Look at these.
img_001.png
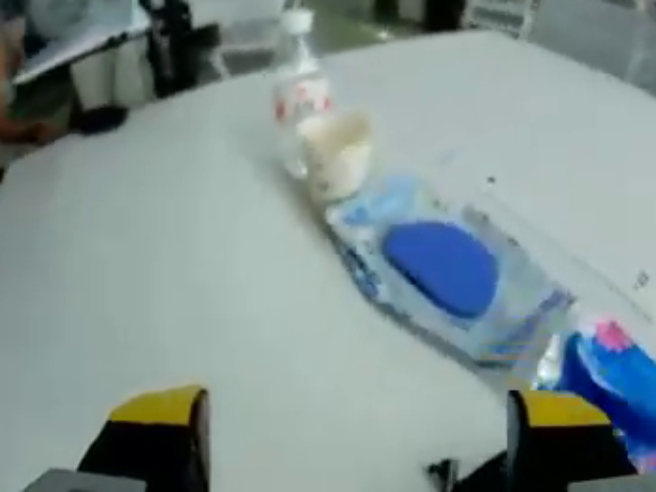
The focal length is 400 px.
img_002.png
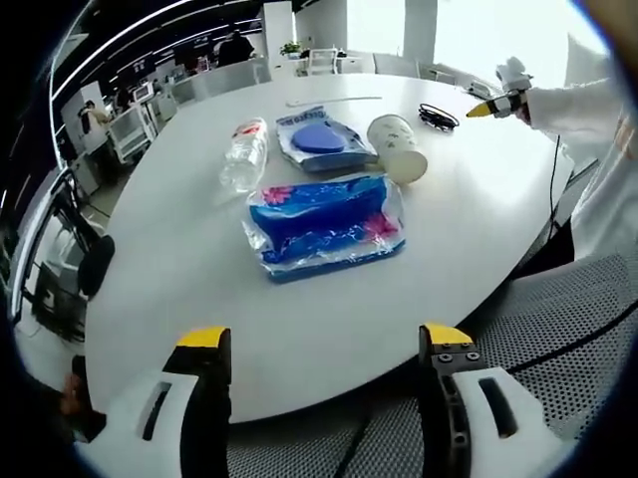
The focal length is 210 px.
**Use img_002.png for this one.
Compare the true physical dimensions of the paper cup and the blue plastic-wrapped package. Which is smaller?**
paper cup

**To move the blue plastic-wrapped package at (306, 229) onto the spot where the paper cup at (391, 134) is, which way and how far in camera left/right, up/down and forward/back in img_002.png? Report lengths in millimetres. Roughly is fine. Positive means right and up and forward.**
(+96, +117, +43)

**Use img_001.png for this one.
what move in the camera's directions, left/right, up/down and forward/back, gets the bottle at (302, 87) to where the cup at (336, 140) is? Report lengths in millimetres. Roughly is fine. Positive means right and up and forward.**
(+33, -54, -14)

